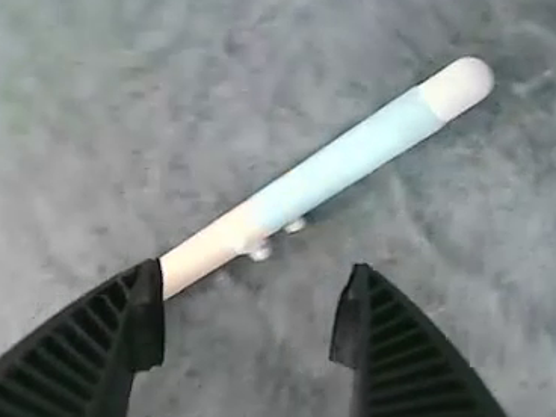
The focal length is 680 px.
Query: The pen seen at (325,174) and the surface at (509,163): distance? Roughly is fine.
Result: Somewhere around 0.05 m.
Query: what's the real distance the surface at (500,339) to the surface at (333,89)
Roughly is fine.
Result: Just about 0.08 m.
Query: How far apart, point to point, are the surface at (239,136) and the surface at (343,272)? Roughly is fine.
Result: The distance is about 0.05 m.
